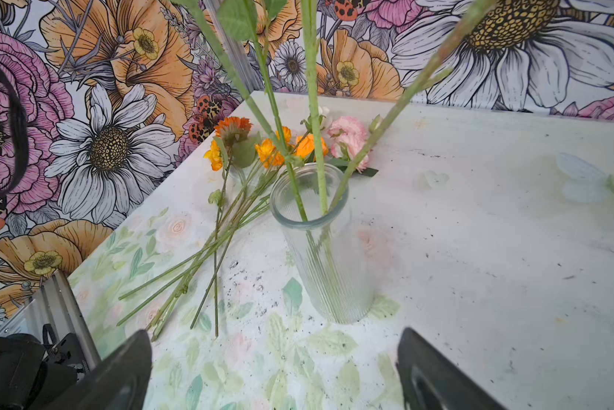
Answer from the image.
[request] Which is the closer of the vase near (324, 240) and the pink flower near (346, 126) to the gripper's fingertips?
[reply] vase
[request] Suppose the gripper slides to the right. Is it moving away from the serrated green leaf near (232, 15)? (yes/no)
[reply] yes
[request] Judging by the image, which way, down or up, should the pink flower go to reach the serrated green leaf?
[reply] up
